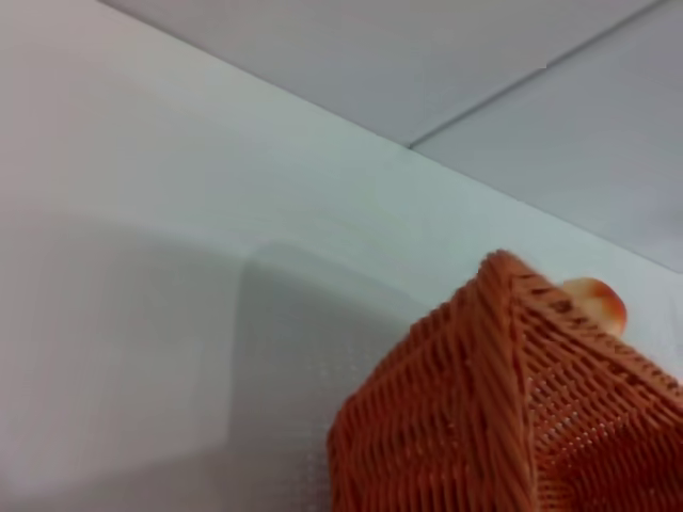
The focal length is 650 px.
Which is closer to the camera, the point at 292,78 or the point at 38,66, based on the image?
the point at 38,66

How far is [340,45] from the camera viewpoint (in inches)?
13.28

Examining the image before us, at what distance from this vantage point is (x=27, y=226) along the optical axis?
233mm

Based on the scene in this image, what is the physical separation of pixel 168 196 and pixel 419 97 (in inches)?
6.81

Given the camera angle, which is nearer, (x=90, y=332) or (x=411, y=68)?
(x=90, y=332)

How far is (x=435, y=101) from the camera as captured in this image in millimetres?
387

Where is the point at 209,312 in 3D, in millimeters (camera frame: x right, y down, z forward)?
(-52, 22, 270)

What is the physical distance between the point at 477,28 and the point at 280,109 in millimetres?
111

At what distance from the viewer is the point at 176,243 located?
0.895 ft

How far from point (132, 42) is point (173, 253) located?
10.5 centimetres

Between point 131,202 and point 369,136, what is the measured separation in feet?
0.604

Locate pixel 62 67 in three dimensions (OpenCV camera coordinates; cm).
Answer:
(-11.2, -7.9, 27.1)

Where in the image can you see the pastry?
(597,304)

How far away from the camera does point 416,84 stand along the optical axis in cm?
37.1

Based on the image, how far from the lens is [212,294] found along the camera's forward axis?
275mm

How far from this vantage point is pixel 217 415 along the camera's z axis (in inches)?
10.01

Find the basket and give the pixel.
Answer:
(502,405)

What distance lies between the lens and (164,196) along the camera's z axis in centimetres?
27.9
